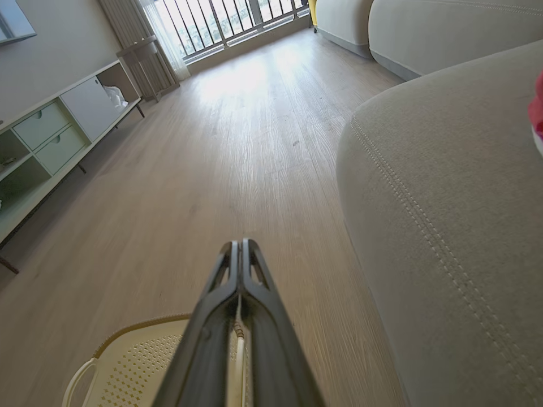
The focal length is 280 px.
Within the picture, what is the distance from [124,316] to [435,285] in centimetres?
72.7

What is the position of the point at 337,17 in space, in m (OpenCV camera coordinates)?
(0.399, -1.138, 1.734)

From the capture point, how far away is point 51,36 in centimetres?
191.3

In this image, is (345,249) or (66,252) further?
(66,252)

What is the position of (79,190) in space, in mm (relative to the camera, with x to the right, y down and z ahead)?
(-1146, -76, 1537)

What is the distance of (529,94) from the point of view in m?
0.299

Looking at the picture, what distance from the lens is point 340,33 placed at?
1.721 metres

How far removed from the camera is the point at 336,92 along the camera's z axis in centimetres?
138.9

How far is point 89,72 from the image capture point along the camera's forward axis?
222.5cm

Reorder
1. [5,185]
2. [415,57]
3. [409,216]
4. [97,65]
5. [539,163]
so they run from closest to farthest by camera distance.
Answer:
[539,163] < [409,216] < [415,57] < [5,185] < [97,65]

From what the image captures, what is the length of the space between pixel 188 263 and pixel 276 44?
107.80 inches

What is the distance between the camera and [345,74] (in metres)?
1.527

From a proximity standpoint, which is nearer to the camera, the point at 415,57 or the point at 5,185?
the point at 415,57

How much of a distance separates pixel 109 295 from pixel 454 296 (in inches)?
33.47

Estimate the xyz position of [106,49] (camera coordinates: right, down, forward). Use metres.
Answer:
(-1.630, -1.531, 2.544)

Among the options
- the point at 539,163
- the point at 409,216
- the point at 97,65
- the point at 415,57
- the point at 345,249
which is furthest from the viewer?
the point at 97,65

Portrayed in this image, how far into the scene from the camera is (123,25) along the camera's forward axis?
2.712 meters

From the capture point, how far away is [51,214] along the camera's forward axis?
140.2cm

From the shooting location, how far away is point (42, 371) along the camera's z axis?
2.078ft

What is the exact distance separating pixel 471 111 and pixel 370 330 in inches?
15.21

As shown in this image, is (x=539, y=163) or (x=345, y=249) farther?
(x=345, y=249)

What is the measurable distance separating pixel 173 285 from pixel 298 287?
34.2 cm

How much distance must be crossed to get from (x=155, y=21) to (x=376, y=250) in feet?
11.297
